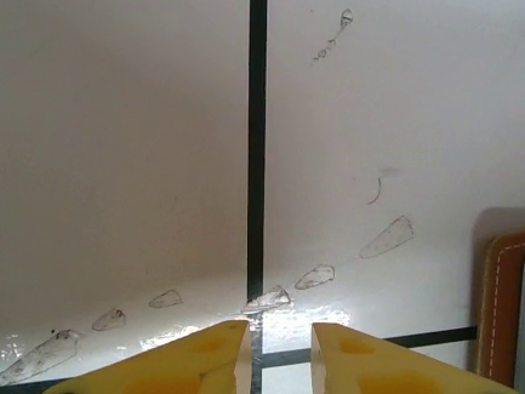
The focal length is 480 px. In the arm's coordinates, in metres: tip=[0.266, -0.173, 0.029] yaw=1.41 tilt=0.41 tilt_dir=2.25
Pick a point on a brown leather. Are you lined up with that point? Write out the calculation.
Brown leather: pixel (509, 251)
Spot straight below the gripper: (254, 299)
Offset right in the image: about 0.065 m
Offset up in the image: about 0.009 m
Image right, in the arm's axes = (cos(yaw), sin(yaw)) = (cos(1.41), sin(1.41)) = (0.160, 0.987)
Image up, in the arm's axes = (-sin(yaw), cos(yaw)) = (-0.987, 0.160)
Move = offset right * image right + offset up * image up = 0.065 * (0.160, 0.987) + 0.009 * (-0.987, 0.160) = (0.002, 0.066) m
Target = tip + move = (0.266, -0.173) + (0.002, 0.066) = (0.268, -0.107) m
Distance to move = sqrt(0.002^2 + 0.066^2) = 0.066 m
Lined up (within 0.02 m)? 0.066 >= 0.02, so no
